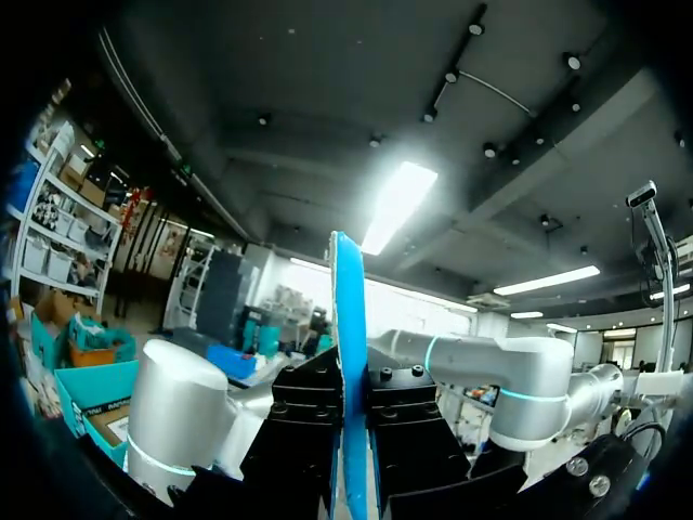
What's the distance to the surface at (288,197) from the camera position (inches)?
Maybe 131.2 inches.

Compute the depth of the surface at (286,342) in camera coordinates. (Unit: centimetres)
390.9 centimetres.

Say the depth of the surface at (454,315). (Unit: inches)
Looks like 185.6 inches.

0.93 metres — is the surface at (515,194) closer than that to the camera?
no

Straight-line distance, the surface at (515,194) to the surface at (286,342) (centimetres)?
About 408.1 centimetres.

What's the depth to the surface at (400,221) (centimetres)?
Its depth is about 236.7 centimetres.

